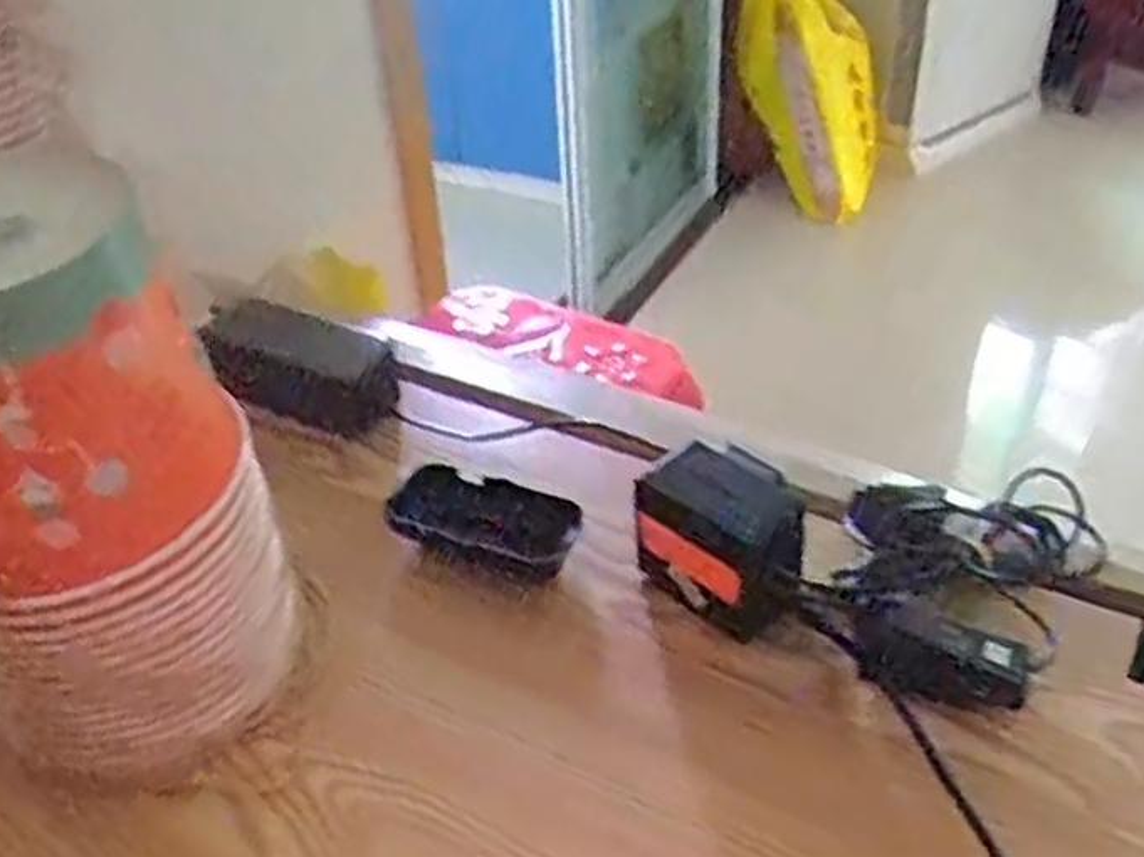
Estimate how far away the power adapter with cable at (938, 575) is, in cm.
60.2
